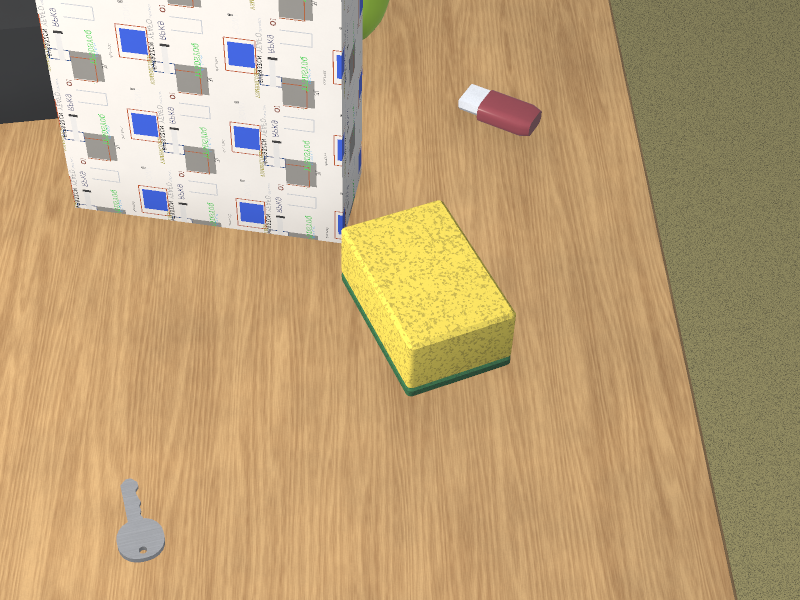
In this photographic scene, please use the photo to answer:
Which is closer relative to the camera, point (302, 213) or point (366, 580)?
point (366, 580)

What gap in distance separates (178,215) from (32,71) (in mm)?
131

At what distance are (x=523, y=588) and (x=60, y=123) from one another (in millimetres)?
357

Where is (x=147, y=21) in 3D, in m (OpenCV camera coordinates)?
(-0.128, -0.141, 0.750)

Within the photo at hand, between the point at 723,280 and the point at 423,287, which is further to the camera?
the point at 723,280

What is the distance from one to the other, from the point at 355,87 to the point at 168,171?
115 millimetres

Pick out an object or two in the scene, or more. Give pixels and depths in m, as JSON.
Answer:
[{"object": "sponge", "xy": [427, 297], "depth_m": 0.766}]

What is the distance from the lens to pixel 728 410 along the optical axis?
1.91 metres

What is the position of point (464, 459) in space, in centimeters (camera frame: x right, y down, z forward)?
(3.3, 8.1, 74.8)

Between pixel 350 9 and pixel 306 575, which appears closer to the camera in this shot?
pixel 306 575

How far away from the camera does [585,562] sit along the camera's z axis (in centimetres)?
70.9

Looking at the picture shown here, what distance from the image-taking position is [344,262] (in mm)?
812

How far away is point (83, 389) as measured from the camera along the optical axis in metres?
0.77

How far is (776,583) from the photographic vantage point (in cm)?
174.2

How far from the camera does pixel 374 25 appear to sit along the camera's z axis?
3.087ft

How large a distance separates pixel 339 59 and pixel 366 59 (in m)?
0.21

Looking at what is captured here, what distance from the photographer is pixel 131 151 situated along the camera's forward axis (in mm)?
820

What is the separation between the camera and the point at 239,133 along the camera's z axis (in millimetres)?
797
